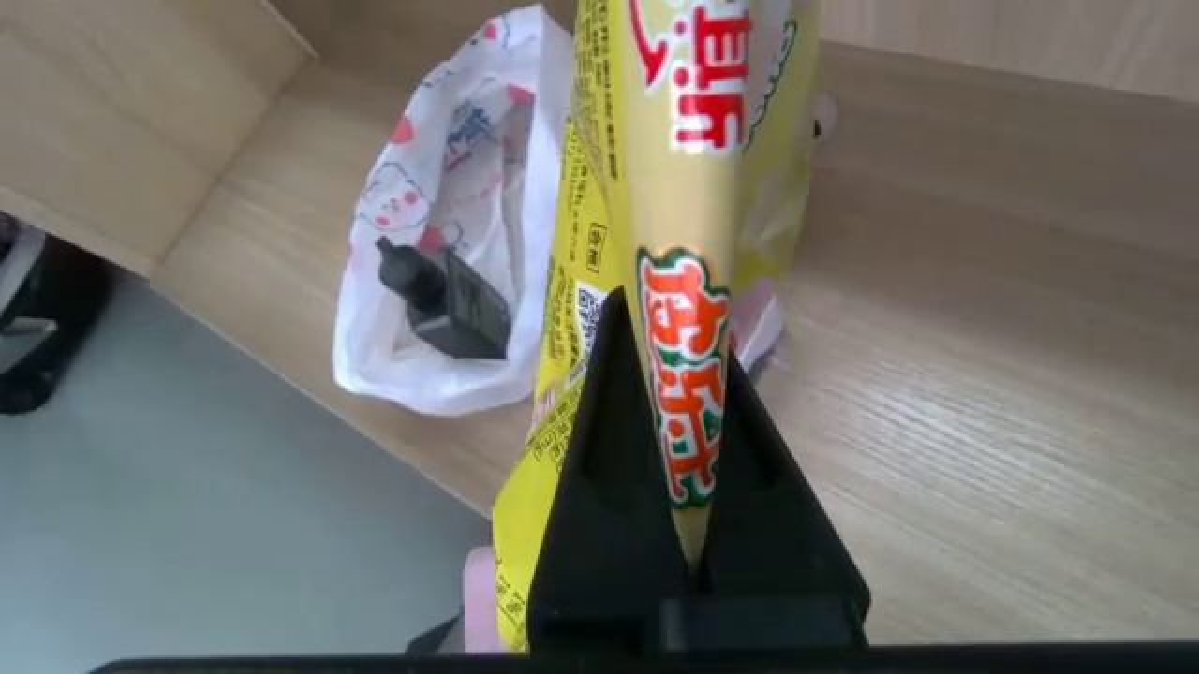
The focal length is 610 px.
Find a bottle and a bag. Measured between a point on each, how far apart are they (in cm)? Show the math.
Bottle: pixel (459, 319), depth ≈ 43.5 cm
Bag: pixel (459, 193), depth ≈ 57.6 cm
Difference in the image plane ≈ 12.6 cm
Depth difference = 57.6 - 43.5 = 14.1 cm
Straight-line distance = √(difference in the image plane² + depth difference²) = √(12.6² + 14.1²) = 18.9 cm
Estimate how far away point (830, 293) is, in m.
0.44
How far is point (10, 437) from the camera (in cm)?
166.0
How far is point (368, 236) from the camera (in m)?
0.51
